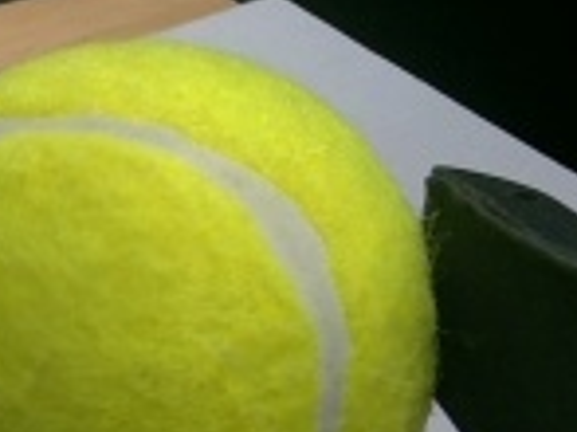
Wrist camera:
From the viewpoint of this photo, point (x=390, y=88) is 611 millimetres away.
From the viewpoint of this photo, point (x=457, y=367) is 108 millimetres away.
From the viewpoint of this photo, point (x=571, y=182) is 593 millimetres away.
From the viewpoint of this photo, point (x=147, y=186) is 83 millimetres away.
From the viewpoint of this photo, point (x=453, y=217) is 109 millimetres away.
From the viewpoint of this photo, point (x=147, y=339) is 81 millimetres away.
